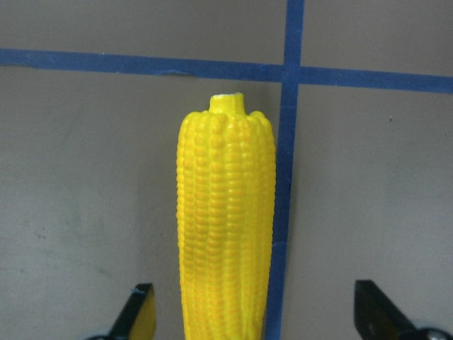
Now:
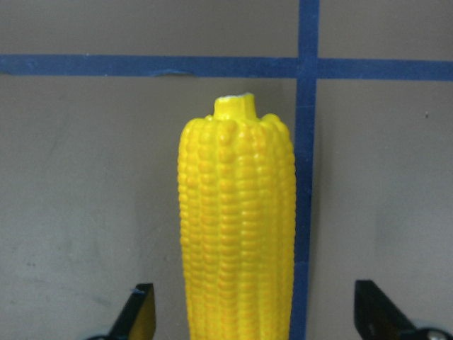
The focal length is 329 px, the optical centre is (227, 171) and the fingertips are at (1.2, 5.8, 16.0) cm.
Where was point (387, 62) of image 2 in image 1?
[358, 72]
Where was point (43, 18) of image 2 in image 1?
[65, 20]
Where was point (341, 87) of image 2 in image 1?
[319, 92]
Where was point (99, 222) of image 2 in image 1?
[105, 200]
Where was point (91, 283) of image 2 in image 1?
[95, 255]
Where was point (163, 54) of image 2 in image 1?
[169, 57]
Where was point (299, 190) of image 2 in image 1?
[279, 177]
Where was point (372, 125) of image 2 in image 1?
[344, 125]
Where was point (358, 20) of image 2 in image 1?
[335, 36]
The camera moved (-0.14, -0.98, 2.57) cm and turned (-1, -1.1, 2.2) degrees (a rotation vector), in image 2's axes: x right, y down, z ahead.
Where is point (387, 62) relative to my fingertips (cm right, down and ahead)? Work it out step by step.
Match in image 1: (358, 72)
Lens distortion: small
Corrected for the turn = (358, 72) rotated by (1, 1.1, -2.2) degrees = (362, 60)
Parallax in x = 362 - 387 = -25 px
Pixels from centre = 362 - 227 = 135 px
Depth = (focal length · move right - pixels from centre · move ahead) / parallax = (329 · (-0.14) - 135 · 2.57) / (-25) = (-46.06 - 346.95) / (-25) = -393.01 / (-25) = 15.7 cm
Right of the camera = (x - centre x) · depth / focal length = (387 - 227) · 15.7 / 329 = 7.6 cm
Down from the camera = (y - centre y) · depth / focal length = (62 - 171) · 15.7 / 329 = -5.2 cm
Offset = (right, down, depth) - fingertips = (7.6, -5.2, 15.7) - (1.2, 5.8, 16.0) = (6.4, -11.0, -0.3) cm
Would closing now pinch that exact spot? no
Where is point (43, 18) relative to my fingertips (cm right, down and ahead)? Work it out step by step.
Match in image 1: (65, 20)
Lens distortion: small
Corrected for the turn = (65, 20) rotated by (1, 1.1, -2.2) degrees = (66, 21)
Parallax in x = 66 - 43 = 23 px
Pixels from centre = 66 - 227 = -161 px
Depth = (focal length · move right - pixels from centre · move ahead) / parallax = (329 · (-0.14) - (-161) · 2.57) / 23 = (-46.06 - (-413.77)) / 23 = 367.71 / 23 = 16.0 cm
Right of the camera = (x - centre x) · depth / focal length = (43 - 227) · 16.0 / 329 = -8.9 cm
Down from the camera = (y - centre y) · depth / focal length = (18 - 171) · 16.0 / 329 = -7.4 cm
Offset = (right, down, depth) - fingertips = (-8.9, -7.4, 16.0) - (1.2, 5.8, 16.0) = (-10.1, -13.2, 0.0) cm
Would closing now pinch that exact spot? no
